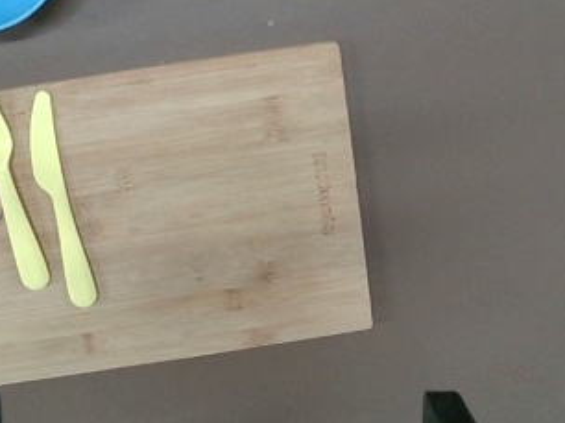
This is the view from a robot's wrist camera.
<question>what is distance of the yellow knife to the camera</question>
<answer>565mm</answer>
